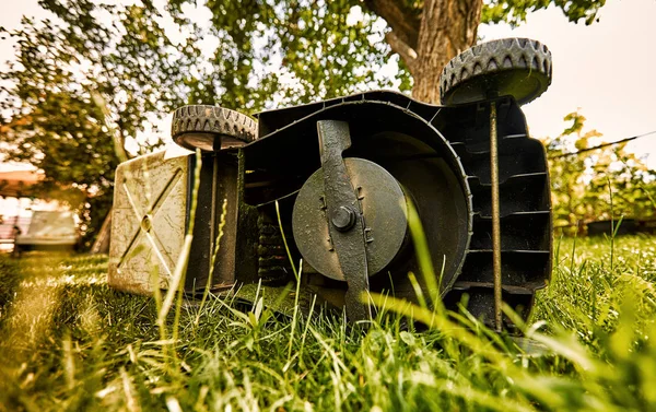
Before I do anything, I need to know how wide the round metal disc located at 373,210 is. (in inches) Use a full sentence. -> Side to side, the width of the round metal disc located at 373,210 is about 8.7 in.
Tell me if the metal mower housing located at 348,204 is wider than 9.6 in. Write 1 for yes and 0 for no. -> 1
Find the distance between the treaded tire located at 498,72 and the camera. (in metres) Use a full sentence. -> Seen from the camera, the treaded tire located at 498,72 lies at a depth of 0.628 m.
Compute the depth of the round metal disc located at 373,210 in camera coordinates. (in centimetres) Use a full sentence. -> The camera is separated from the round metal disc located at 373,210 by 74.9 cm.
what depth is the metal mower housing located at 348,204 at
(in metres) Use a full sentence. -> The metal mower housing located at 348,204 is at a depth of 0.748 m.
